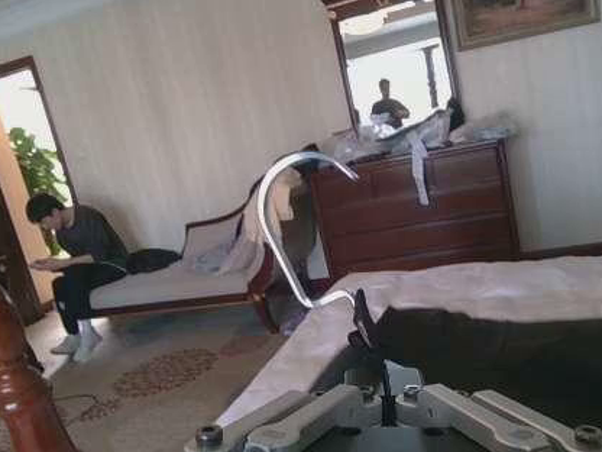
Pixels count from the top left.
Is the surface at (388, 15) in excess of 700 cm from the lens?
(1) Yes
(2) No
(2)
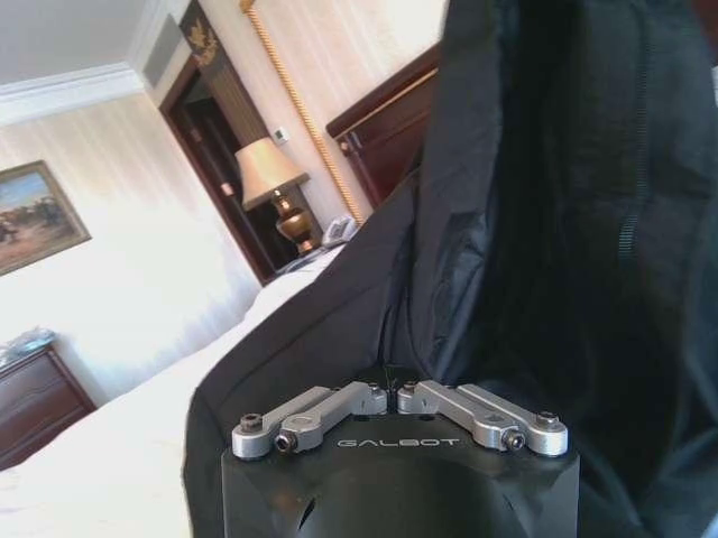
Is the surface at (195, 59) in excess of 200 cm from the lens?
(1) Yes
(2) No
(1)
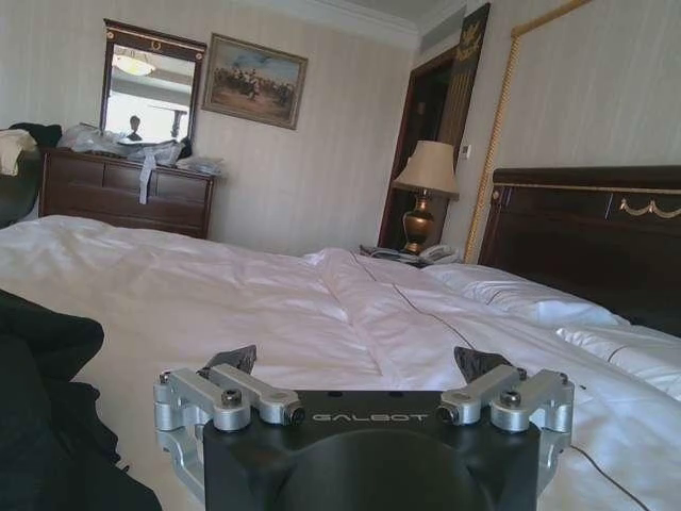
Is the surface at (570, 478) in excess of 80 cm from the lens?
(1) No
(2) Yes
(1)
